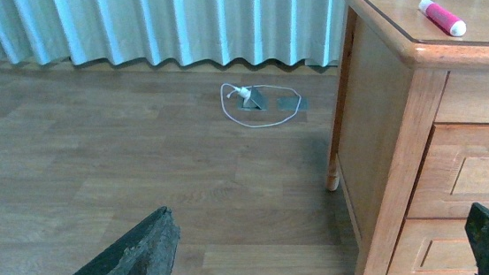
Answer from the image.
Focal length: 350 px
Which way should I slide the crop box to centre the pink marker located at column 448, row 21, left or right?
Right
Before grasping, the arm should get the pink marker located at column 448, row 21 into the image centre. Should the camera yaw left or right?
Right
